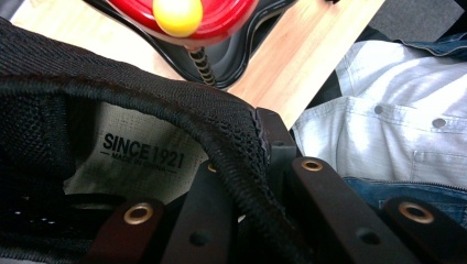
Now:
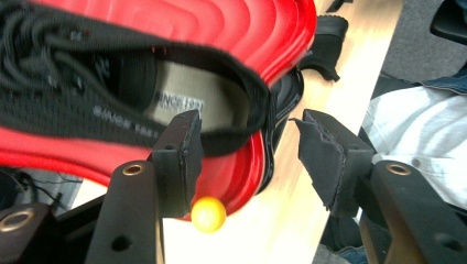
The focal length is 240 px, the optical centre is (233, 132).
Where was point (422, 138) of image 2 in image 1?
[389, 88]
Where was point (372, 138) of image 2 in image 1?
[342, 81]
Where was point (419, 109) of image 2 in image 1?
[392, 63]
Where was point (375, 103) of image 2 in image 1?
[355, 48]
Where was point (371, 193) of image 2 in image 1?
on the gripper
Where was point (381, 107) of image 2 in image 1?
[360, 53]
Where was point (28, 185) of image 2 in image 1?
out of view
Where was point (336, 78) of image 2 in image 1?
[335, 0]
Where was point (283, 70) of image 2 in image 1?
out of view
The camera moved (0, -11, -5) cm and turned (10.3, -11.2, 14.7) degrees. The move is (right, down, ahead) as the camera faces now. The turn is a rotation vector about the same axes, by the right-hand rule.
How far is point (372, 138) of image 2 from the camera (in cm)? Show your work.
Match in image 1: (342, 81)
Lens distortion: small
Corrected for the turn = (342, 81) rotated by (-10.3, 11.2, -14.7) degrees = (386, 87)
Disparity in y = 87 - 138 = -51 px
Pixels from centre = 87 - 132 = -45 px
Depth = (focal length * move down - pixels from centre * move ahead) / disparity = (240 * (-11) - (-45) * (-5)) / (-51) = (-2640 - 225) / (-51) = -2865 / (-51) = 56.2 cm
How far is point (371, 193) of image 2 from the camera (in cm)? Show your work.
Match in image 1: it moves with the camera, so can't triangulate
Estimated depth: about 7.3 cm
